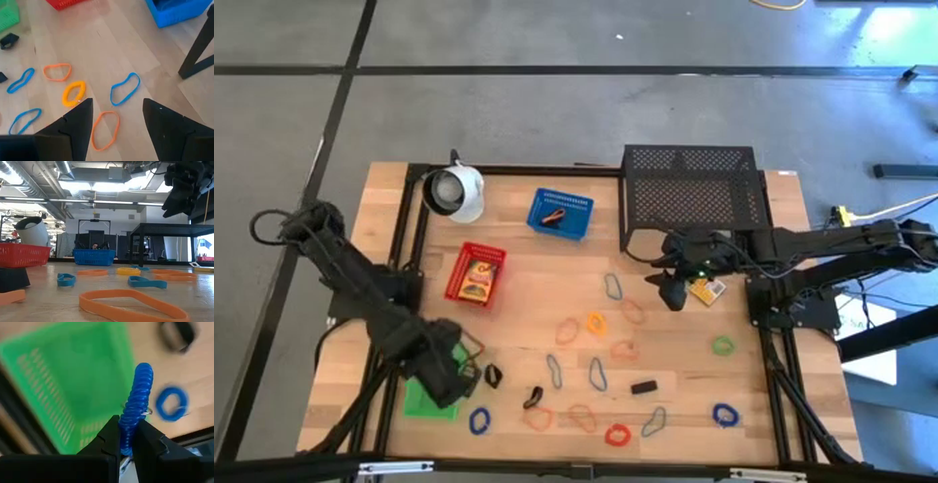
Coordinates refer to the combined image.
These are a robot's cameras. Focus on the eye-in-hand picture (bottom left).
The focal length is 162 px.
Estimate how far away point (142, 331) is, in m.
0.191
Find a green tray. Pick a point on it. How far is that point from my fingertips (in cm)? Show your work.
Where the fingertips would meet: at (124, 422), depth ≈ 11.0 cm
Green tray: at (73, 377), depth ≈ 21.3 cm
Ahead = object depth − fingertip depth = 21.3 − 11.0 = 10.3 cm
Right of the fingertips ≈ -5.8 cm
Down from the fingertips ≈ -4.1 cm
Distance = √(ahead² + right² + down²) = √(10.3² + (-5.8)² + (-4.1)²) = 12.5 cm
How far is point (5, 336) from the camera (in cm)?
19.0
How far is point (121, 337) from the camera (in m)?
0.193
